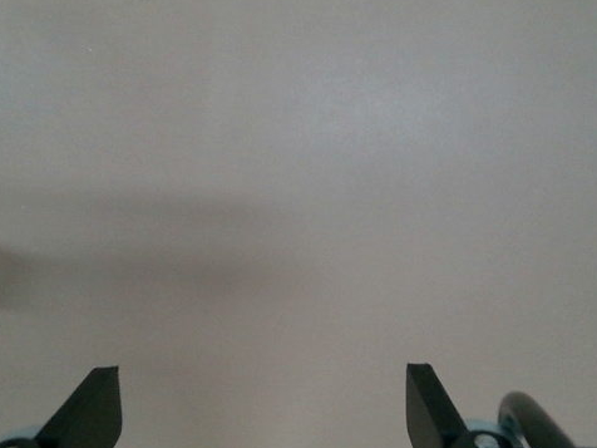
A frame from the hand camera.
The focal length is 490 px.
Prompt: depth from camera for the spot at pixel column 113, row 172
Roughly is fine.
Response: 25 inches

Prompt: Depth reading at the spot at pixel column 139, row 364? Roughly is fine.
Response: 27 inches

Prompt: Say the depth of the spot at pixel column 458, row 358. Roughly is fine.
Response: 27 inches

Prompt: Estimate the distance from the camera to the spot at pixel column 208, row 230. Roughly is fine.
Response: 25 inches

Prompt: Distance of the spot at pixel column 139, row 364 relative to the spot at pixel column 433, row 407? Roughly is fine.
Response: 24 inches

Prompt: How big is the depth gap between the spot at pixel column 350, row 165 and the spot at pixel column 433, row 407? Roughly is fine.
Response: 20 inches

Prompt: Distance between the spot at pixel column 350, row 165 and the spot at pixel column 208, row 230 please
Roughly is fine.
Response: 8 inches

